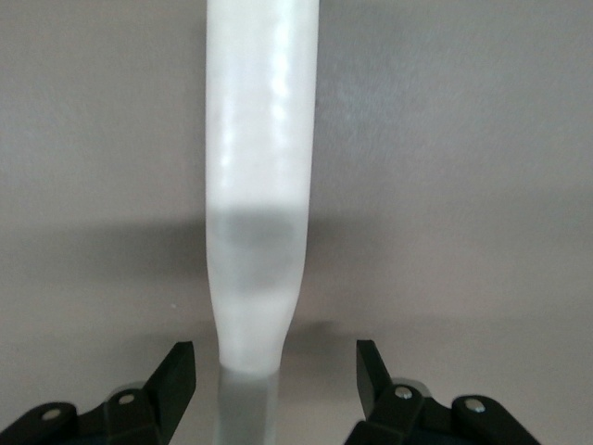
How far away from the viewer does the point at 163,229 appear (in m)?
0.179

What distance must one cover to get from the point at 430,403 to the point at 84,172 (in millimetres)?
179

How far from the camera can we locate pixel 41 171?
0.575 feet

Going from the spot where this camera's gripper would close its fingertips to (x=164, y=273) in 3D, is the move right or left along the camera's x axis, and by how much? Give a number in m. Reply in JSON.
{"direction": "left", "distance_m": 0.058}

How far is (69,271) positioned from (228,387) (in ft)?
0.351

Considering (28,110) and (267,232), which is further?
(28,110)

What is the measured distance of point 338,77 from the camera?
166mm

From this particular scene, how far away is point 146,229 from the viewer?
0.588ft

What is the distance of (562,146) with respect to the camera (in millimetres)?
169

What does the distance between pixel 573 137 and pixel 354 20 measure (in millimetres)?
117

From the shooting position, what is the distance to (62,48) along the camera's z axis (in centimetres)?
16.6

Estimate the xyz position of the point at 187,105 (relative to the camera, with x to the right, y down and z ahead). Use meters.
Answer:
(-0.053, -0.056, 0.169)

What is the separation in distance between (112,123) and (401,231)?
0.491ft

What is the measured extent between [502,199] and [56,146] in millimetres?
219

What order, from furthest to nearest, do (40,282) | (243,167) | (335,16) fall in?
(40,282), (335,16), (243,167)

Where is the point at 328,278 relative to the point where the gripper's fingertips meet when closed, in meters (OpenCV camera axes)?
(0.026, -0.032, 0.018)

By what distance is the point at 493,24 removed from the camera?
161mm

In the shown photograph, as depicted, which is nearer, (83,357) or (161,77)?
(161,77)

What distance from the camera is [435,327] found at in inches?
7.27

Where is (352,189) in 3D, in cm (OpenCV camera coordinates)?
(2.6, -1.7, 17.4)

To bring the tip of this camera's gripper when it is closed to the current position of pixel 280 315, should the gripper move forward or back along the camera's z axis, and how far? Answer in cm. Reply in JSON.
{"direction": "back", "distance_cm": 2.5}

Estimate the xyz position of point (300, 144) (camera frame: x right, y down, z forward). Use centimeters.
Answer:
(0.1, -2.9, 13.1)

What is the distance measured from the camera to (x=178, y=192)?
0.577ft

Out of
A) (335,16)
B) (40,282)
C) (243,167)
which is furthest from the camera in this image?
(40,282)

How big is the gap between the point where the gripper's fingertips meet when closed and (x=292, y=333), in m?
0.024

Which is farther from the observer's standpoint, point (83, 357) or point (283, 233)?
point (83, 357)
